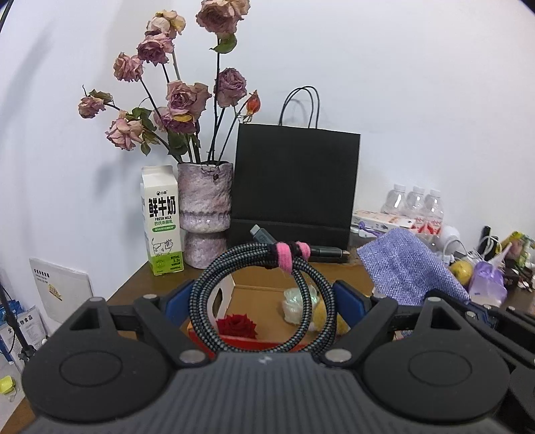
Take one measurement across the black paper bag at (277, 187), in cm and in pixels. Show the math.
Actual span ≈ 25.4 cm
Endpoints: (232, 183), (354, 196)
Span in the image = √((354 − 232)² + (196 − 183)²) = 123 px
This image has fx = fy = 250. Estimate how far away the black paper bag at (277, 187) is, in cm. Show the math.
Depth = focal length × actual span ÷ span in the image = 250 × 25.4 ÷ 123 = 51.6 cm
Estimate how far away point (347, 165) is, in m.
0.479
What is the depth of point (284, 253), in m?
0.157
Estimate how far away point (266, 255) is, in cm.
15.5
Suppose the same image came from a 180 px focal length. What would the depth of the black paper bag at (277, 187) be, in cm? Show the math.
Depth = focal length × actual span ÷ span in the image = 180 × 25.4 ÷ 123 = 37.2 cm
